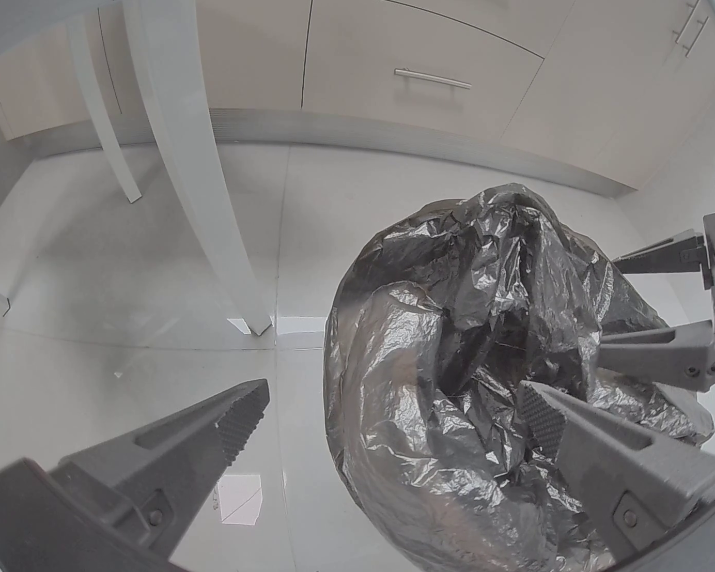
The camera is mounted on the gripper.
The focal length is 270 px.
[request] Estimate, in the real 3D scene, the distance from the surface at (516, 158) to the surface at (168, 317).
A: 165 centimeters
B: 306 centimeters
C: 89 centimeters
[reply] C
[request] I'd like the distance from the camera to the surface at (232, 102).
A: 41 centimeters
B: 90 centimeters
[reply] A
[request] How long would a straight line from the surface at (564, 182) to the surface at (232, 102) be?
A: 174 centimeters
B: 103 centimeters
[reply] B
[request] Along the viewing direction, how far away is the surface at (207, 356)?
A: 33 centimeters
B: 53 centimeters
C: 87 centimeters
D: 143 centimeters
[reply] A
[request] Can you tell me whether the surface at (516, 158) or the surface at (564, 182) is closer to the camera?
A: the surface at (516, 158)
B: the surface at (564, 182)
[reply] A
[request] What's the distance from my viewpoint to the surface at (168, 317)?
A: 22 centimeters
B: 34 centimeters
[reply] B
[request] From this vantage point, how far off is the surface at (291, 297)?
A: 39 centimeters
B: 62 centimeters
[reply] A
[request] Would you say the surface at (250, 303) sits under 10 centimeters away from the camera?
A: No
B: Yes
[reply] A
